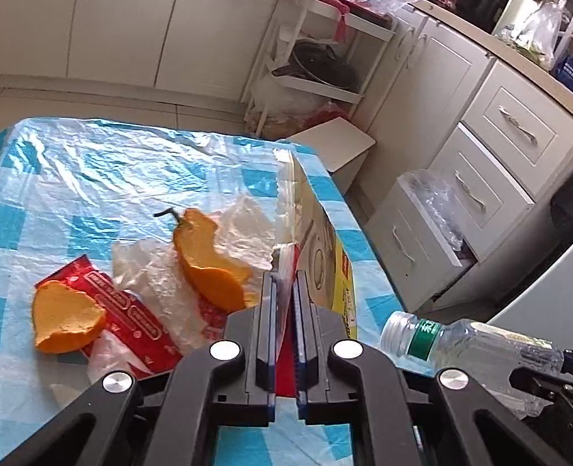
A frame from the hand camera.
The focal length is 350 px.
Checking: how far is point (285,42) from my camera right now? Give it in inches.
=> 40.8
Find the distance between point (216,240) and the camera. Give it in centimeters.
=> 28.9
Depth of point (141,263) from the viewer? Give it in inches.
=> 10.3
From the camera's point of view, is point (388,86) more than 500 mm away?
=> yes
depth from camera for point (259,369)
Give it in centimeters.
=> 7.4
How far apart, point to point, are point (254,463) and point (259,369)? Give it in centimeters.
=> 22.6
